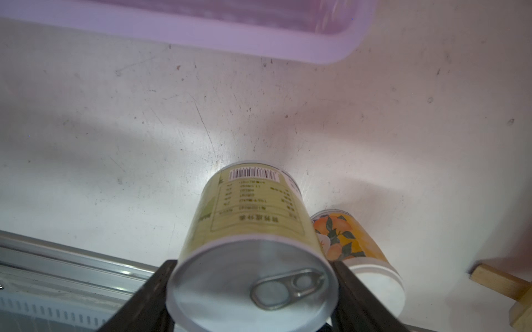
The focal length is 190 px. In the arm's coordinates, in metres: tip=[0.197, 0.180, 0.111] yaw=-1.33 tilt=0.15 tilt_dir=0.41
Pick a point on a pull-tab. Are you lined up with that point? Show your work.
Pull-tab: at (276, 292)
Where the gripper would land: (259, 271)
Error right in the picture ≈ 0.007 m
Error up in the picture ≈ 0.014 m, ignoring height (the point only appears below the landing spot because of the viewpoint)
Picture right, in the arm's axes = (cos(yaw), sin(yaw)) = (cos(-1.33), sin(-1.33)) = (0.238, -0.971)
Picture up, in the arm's axes = (-sin(yaw), cos(yaw)) = (0.971, 0.238)
Move = error right * picture right + error up * picture up = 0.007 * (0.238, -0.971) + 0.014 * (0.971, 0.238) = (0.015, -0.003) m
New position = tip + move = (0.197, 0.180) + (0.015, -0.003) = (0.212, 0.177) m
Length of the move = sqrt(0.015^2 + (-0.003)^2) = 0.015 m
Lined up (within 0.02 m)? 0.015 < 0.02, so yes
